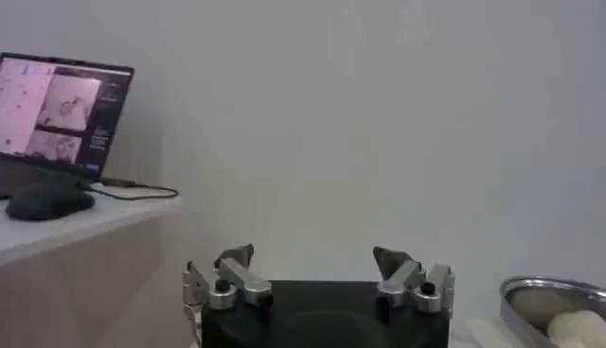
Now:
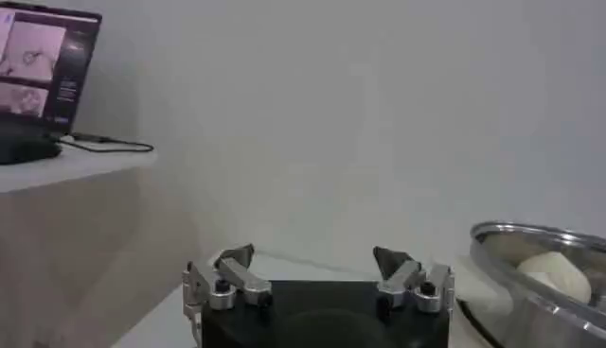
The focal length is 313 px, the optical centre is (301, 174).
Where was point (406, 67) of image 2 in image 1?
[423, 115]
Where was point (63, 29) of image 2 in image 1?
[98, 81]
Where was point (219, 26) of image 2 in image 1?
[242, 76]
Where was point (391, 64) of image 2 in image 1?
[408, 113]
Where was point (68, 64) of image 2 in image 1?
[101, 114]
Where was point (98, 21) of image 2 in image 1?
[130, 74]
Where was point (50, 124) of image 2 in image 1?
[82, 171]
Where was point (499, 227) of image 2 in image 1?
[528, 282]
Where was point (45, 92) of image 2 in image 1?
[79, 140]
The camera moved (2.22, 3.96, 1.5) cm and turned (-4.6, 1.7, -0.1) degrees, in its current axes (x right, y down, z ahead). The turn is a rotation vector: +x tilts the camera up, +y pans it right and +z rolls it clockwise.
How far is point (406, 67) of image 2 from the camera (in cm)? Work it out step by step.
Match in image 1: (423, 115)
Lens distortion: small
With the camera's turn undone = (423, 115) rotated by (4.6, -1.7, 0.1) degrees = (415, 90)
Shift in y = 90 - 67 = 23 px
Pixels from centre = 90 - 174 = -84 px
Depth = (focal length * move down - pixels from centre * move ahead) / shift = (313 * 3.96 - (-84) * 1.5) / 23 = (1239.48 - (-126)) / 23 = 1365.48 / 23 = 59.4 cm
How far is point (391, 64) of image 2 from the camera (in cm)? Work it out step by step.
Match in image 1: (408, 113)
Lens distortion: small
With the camera's turn undone = (408, 113) rotated by (4.6, -1.7, 0.1) degrees = (400, 87)
Shift in y = 87 - 64 = 23 px
Pixels from centre = 87 - 174 = -87 px
Depth = (focal length * move down - pixels from centre * move ahead) / shift = (313 * 3.96 - (-87) * 1.5) / 23 = (1239.48 - (-130.5)) / 23 = 1369.98 / 23 = 59.6 cm
